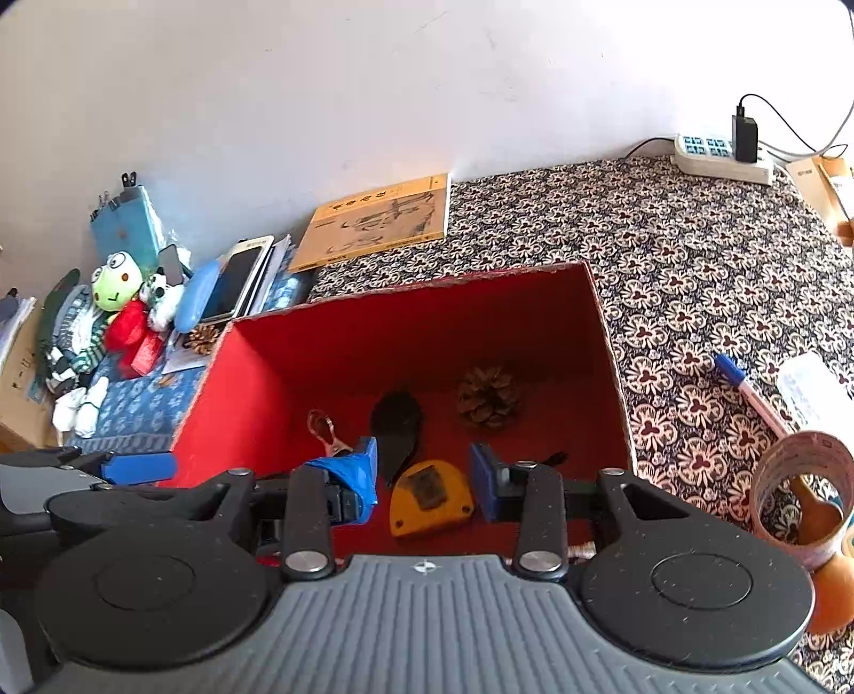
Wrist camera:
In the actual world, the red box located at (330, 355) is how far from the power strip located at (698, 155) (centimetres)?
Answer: They're about 56.5 cm apart.
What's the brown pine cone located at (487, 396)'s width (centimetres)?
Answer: Around 4.7 cm across.
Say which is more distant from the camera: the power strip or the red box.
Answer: It would be the power strip.
